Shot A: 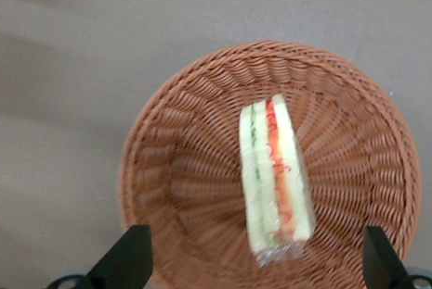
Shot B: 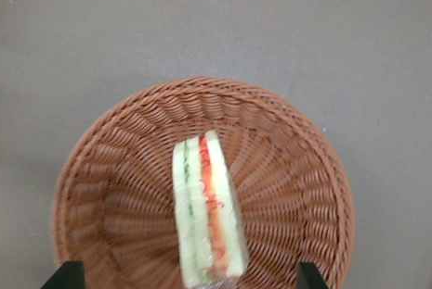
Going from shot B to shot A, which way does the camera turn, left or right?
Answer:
Left.
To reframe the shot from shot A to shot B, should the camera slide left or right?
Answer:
Right.
